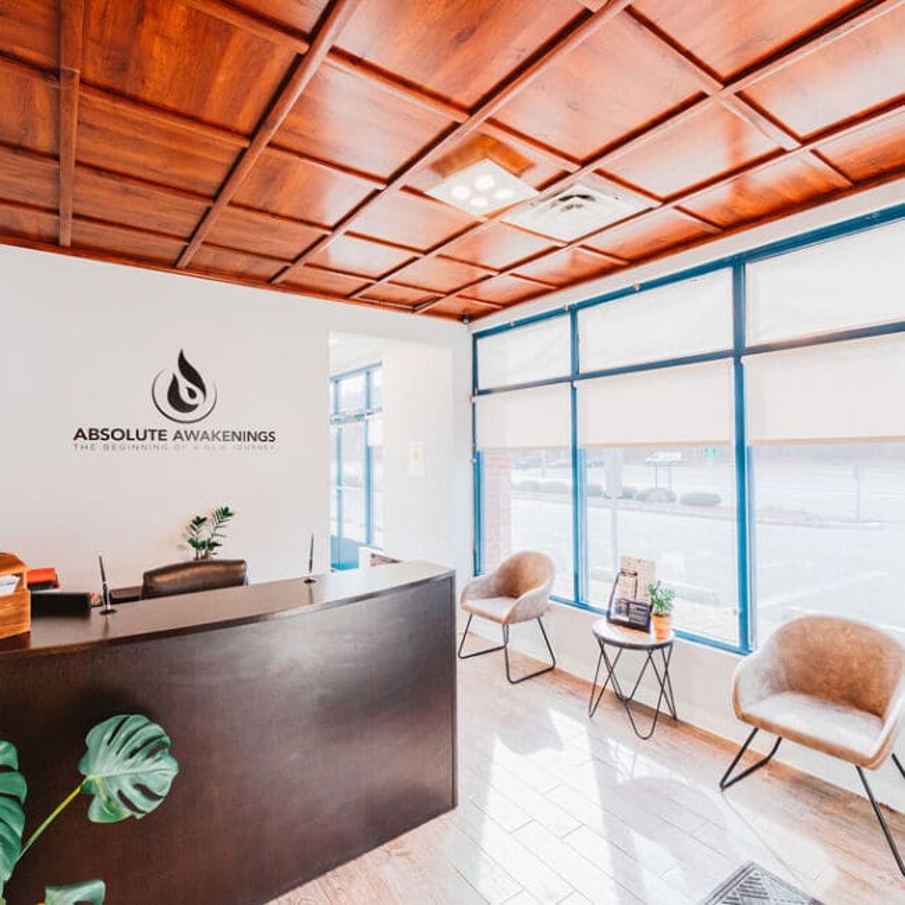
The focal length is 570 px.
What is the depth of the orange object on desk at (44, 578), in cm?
322.3
